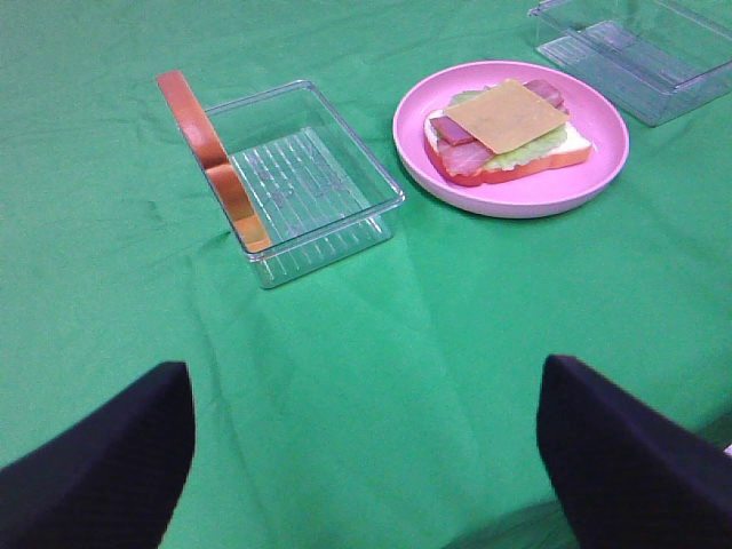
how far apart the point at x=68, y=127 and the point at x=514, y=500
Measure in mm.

about 541 mm

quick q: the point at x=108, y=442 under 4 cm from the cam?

nope

